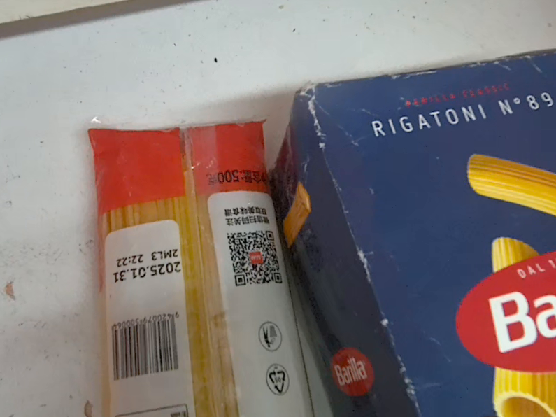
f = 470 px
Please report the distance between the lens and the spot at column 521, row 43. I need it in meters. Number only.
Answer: 0.32
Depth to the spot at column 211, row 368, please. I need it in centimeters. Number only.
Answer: 18
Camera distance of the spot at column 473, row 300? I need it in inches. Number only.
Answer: 7
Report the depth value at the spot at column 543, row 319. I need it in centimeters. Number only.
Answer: 17
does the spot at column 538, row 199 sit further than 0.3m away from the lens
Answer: nope
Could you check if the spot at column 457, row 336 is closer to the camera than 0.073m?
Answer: nope
